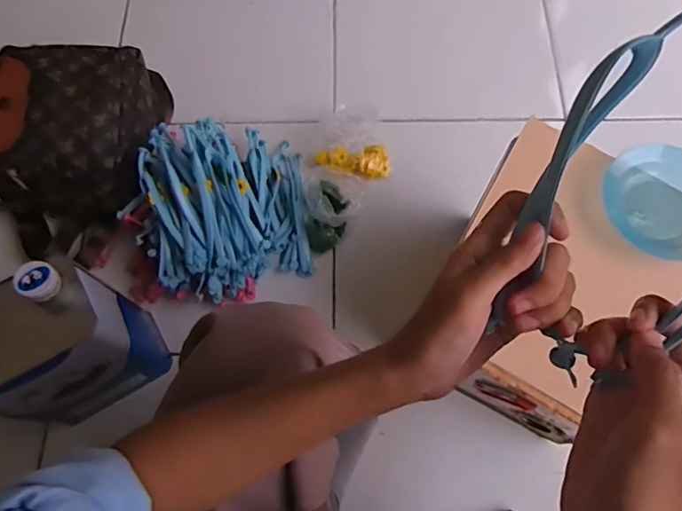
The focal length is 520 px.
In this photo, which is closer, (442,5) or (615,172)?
(615,172)

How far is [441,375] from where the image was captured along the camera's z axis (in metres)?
0.275

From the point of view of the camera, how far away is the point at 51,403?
584 mm

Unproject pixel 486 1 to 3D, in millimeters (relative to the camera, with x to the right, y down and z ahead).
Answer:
(296, -519, 1052)

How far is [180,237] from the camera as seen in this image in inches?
27.77

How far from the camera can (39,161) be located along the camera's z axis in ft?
2.281

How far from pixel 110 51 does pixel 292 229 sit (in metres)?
0.369

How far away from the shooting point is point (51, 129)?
69.5 cm

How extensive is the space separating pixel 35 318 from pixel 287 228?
0.361 meters

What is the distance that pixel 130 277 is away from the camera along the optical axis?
0.774 metres

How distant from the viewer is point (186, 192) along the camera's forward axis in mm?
700

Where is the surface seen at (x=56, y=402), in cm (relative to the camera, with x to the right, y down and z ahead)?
(-32.7, 16.9, 59.2)

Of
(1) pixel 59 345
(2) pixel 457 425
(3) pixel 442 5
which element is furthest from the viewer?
(3) pixel 442 5

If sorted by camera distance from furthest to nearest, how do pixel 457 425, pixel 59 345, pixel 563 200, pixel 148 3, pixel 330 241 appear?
pixel 148 3, pixel 330 241, pixel 457 425, pixel 563 200, pixel 59 345

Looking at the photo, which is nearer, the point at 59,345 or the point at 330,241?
the point at 59,345

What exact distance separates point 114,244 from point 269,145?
11.18 inches

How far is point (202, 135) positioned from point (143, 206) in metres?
0.138

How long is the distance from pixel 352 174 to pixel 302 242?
0.431 feet

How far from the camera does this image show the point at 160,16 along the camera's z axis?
956 millimetres

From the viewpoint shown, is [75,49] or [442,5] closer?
[75,49]

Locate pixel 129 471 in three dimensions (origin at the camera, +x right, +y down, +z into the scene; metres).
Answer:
(-0.124, 0.127, 0.302)

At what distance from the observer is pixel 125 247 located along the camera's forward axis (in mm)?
763

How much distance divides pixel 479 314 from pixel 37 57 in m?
0.734
